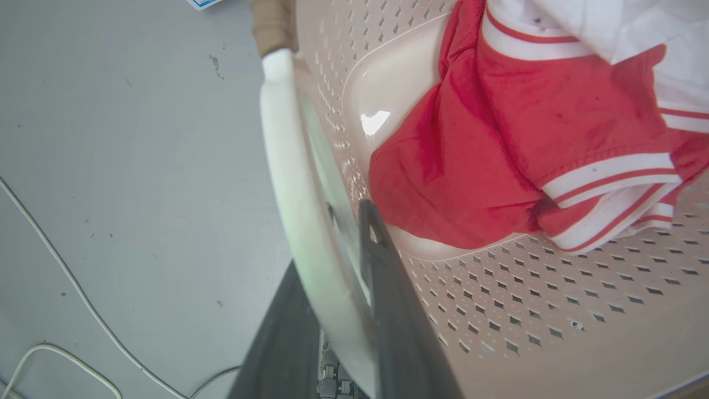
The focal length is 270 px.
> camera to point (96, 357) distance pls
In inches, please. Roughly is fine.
17
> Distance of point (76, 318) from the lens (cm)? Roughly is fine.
43
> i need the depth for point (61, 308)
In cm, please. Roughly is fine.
43
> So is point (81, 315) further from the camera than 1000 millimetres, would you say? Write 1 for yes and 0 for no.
0
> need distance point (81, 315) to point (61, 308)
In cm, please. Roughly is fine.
4
